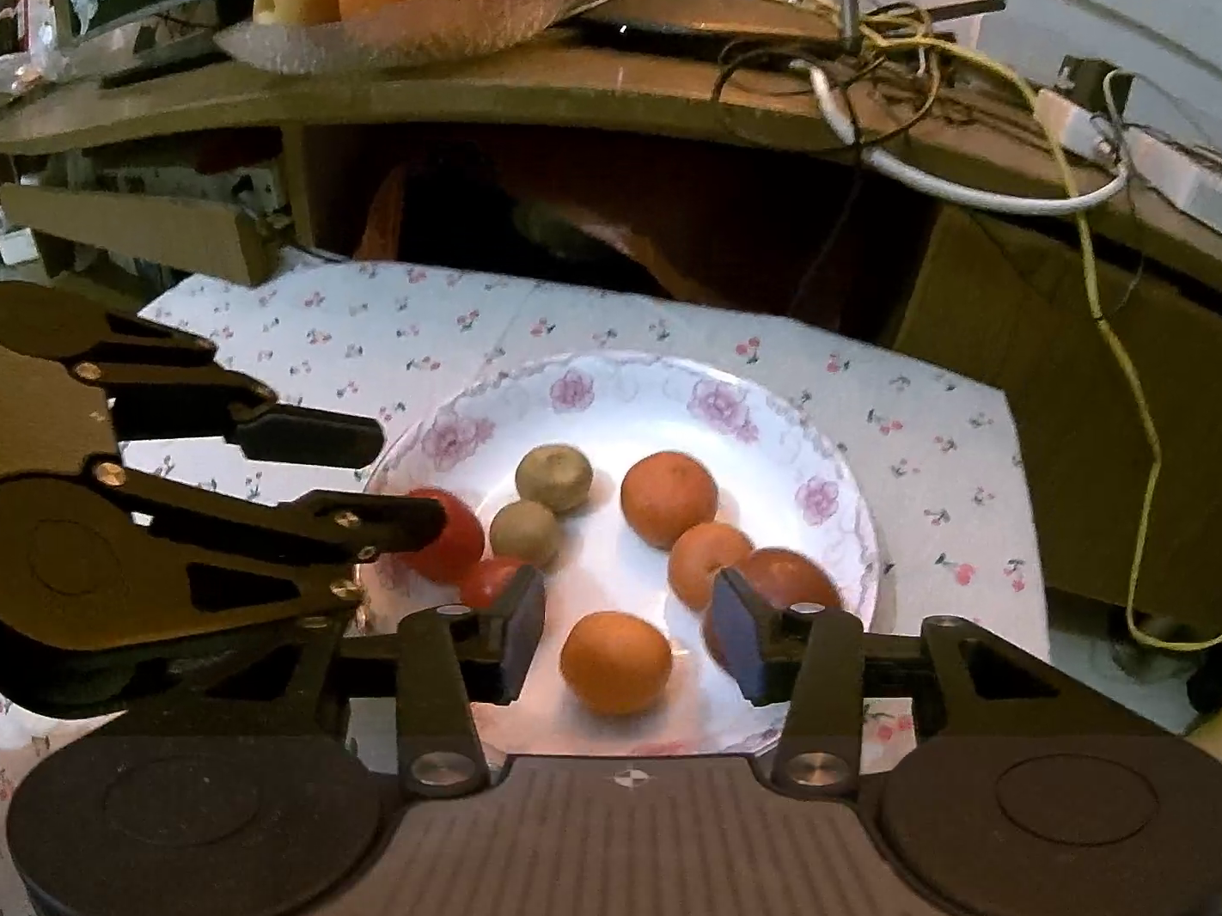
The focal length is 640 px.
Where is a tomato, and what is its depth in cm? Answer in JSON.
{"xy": [460, 545], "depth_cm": 20.1}
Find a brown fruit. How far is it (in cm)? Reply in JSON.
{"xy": [670, 495], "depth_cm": 21.7}
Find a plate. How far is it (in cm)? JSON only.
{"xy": [785, 479], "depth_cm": 24.1}
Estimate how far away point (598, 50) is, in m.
0.36
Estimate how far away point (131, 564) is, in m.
0.08
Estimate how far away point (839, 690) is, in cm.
7.2
